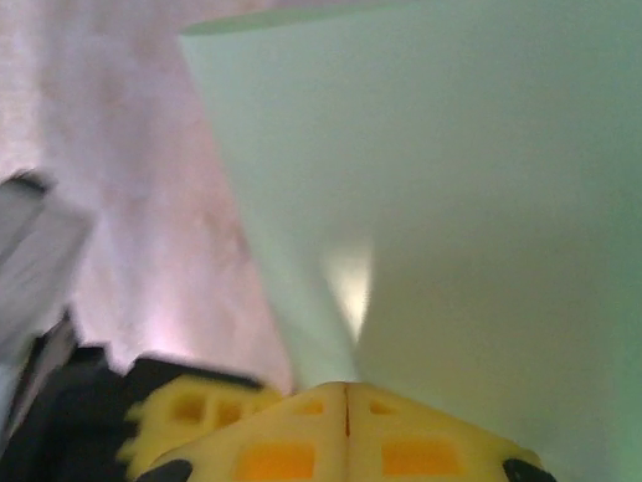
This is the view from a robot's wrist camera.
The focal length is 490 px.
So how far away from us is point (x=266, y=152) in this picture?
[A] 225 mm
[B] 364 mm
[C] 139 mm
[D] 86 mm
[C]

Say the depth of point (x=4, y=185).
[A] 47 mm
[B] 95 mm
[B]

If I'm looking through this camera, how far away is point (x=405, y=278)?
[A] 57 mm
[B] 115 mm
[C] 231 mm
[B]

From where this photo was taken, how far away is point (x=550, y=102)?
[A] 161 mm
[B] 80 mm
[B]

